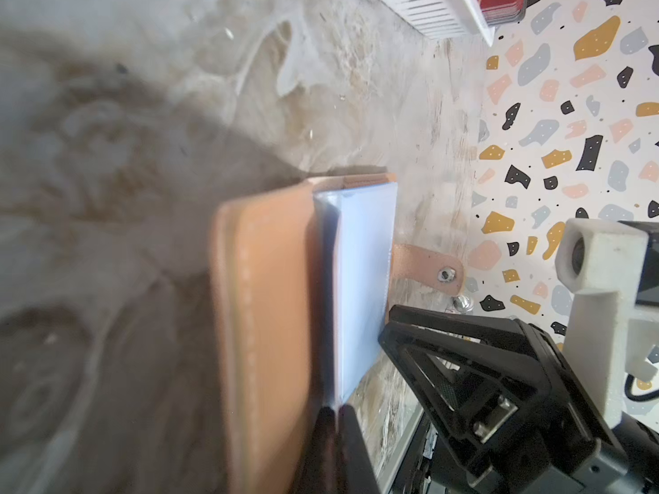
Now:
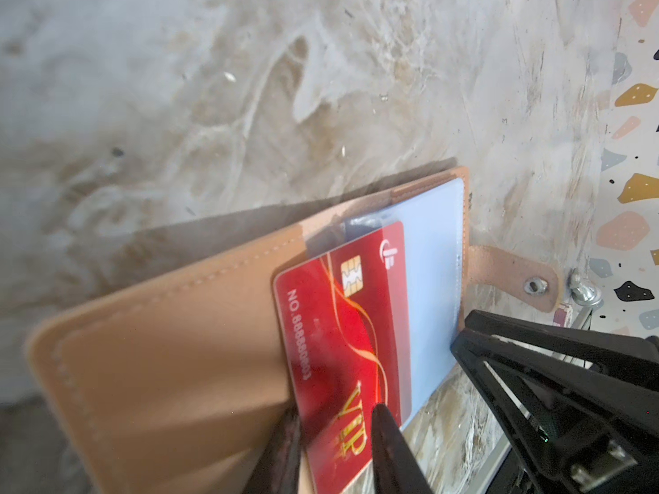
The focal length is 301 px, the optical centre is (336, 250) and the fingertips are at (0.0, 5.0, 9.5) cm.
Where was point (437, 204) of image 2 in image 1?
[377, 198]
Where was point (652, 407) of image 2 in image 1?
[523, 365]
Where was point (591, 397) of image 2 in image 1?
[486, 363]
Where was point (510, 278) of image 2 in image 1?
[426, 270]
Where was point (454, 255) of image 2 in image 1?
[387, 248]
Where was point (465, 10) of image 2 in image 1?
[397, 48]
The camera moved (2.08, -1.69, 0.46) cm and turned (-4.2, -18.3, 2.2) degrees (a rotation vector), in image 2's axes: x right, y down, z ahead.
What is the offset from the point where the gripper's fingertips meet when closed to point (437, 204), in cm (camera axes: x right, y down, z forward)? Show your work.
In image 1: (377, 198)
Lens distortion: small
With the camera's turn undone = (377, 198) rotated by (4.2, 18.3, -2.2) degrees = (482, 164)
Parallax in x = 482 - 437 = 45 px
Pixels from centre = 482 - 336 = 146 px
Depth = (focal length · move right - pixels from centre · move ahead) / parallax = (301 · 2.08 - 146 · 0.46) / 45 = (626.08 - 67.16) / 45 = 558.92 / 45 = 12.4 cm
Right of the camera = (x - centre x) · depth / focal length = (437 - 336) · 12.4 / 301 = 4.2 cm
Down from the camera = (y - centre y) · depth / focal length = (204 - 250) · 12.4 / 301 = -1.9 cm
Offset = (right, down, depth) - fingertips = (4.2, -1.9, 12.4) - (0.0, 5.0, 9.5) = (4.2, -6.9, 2.9) cm
If I closed now, would that point be between the fingertips? no
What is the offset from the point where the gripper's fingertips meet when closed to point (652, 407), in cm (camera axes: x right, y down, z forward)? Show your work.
In image 1: (523, 365)
Lens distortion: small
With the camera's turn undone = (523, 365) rotated by (4.2, 18.3, -2.2) degrees = (693, 361)
Parallax in y = 361 - 407 = -46 px
Pixels from centre = 361 - 250 = 111 px
Depth = (focal length · move down - pixels from centre · move ahead) / parallax = (301 · (-1.69) - 111 · 0.46) / (-46) = (-508.69 - 51.06) / (-46) = -559.75 / (-46) = 12.2 cm
Right of the camera ≈ 12.9 cm
Down from the camera ≈ 5.9 cm
Offset = (right, down, depth) - fingertips = (12.9, 5.9, 12.2) - (0.0, 5.0, 9.5) = (12.9, 0.9, 2.7) cm
If I closed now, would that point be between the fingertips? no
